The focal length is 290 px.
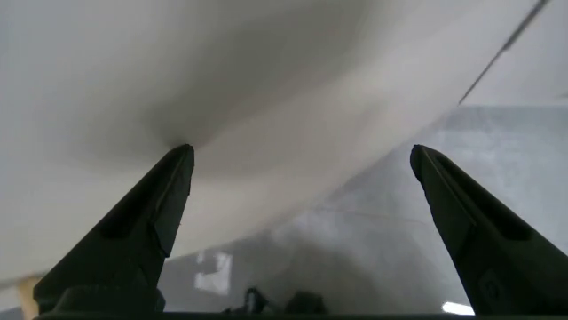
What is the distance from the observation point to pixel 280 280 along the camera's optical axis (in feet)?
2.29

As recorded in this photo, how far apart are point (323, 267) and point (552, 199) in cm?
46.7

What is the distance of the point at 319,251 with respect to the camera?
675 millimetres

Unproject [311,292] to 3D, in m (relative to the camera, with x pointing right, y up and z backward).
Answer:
(0.065, -0.302, -0.664)

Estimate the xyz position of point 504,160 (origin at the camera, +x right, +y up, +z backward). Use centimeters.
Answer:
(44.5, 0.2, -57.7)

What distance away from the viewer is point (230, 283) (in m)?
0.74

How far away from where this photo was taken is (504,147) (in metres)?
0.58

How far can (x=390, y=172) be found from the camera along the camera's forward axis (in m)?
0.65

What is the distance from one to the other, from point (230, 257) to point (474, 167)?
605mm

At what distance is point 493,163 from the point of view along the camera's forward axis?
58.3 centimetres

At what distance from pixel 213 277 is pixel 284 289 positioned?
0.20 m

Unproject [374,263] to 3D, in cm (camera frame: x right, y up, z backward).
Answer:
(19.9, -22.1, -62.5)

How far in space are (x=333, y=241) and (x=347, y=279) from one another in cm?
8.6

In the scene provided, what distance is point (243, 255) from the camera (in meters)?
0.74

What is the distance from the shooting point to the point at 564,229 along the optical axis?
0.54 m

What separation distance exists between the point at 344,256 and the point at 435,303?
0.19 meters

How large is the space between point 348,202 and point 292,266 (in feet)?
0.67

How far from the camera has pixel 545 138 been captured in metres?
0.56
